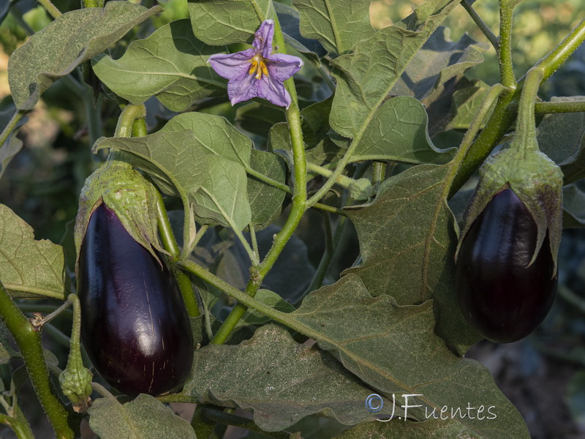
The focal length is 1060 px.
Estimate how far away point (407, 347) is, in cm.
73.8
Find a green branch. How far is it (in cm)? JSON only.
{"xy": [295, 204], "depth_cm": 73.9}
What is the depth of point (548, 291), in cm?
70.4
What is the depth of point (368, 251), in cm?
75.5
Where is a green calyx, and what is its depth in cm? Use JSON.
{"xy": [526, 188], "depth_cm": 69.1}
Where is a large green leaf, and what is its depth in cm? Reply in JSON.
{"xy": [276, 380], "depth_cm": 73.8}
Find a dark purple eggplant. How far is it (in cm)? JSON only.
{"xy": [131, 311], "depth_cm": 69.5}
